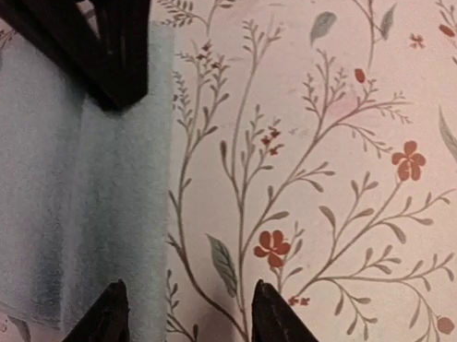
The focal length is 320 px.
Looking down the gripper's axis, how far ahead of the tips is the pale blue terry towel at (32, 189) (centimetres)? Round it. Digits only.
6
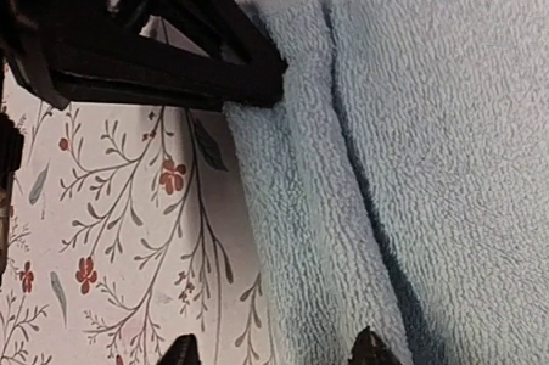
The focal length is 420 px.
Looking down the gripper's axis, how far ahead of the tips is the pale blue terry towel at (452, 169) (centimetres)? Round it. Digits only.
3
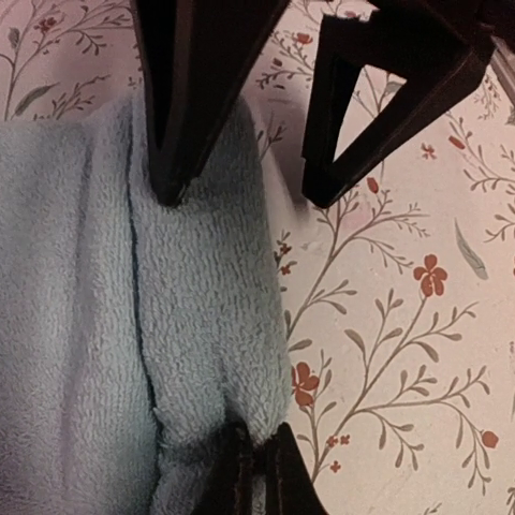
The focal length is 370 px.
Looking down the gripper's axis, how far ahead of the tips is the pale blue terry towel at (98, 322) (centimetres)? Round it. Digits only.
2
